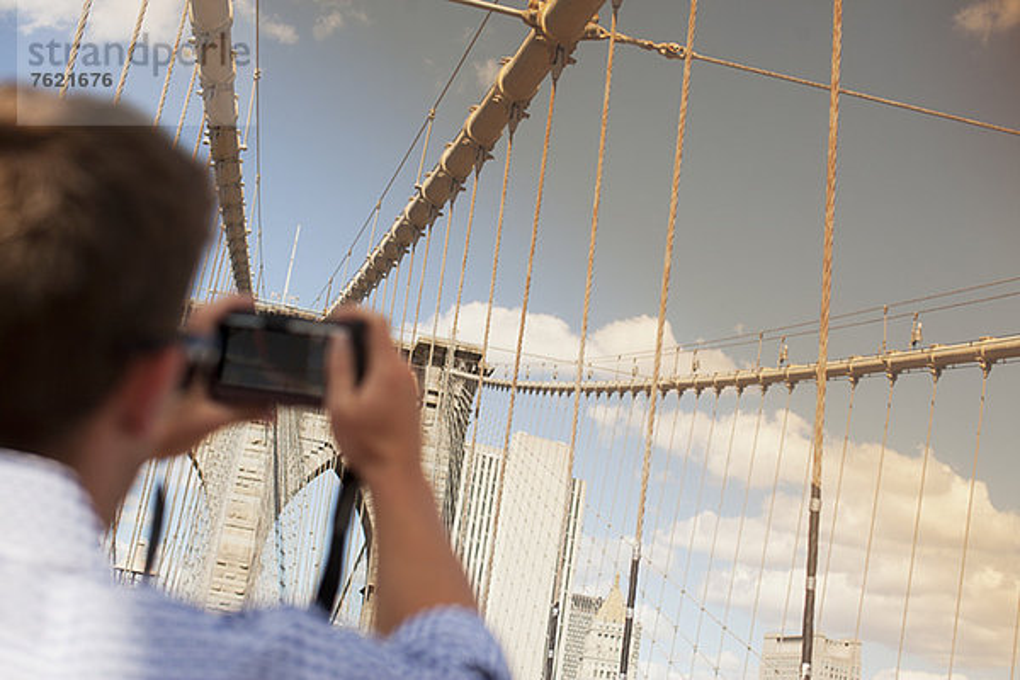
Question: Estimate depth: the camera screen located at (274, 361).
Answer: 0.935m

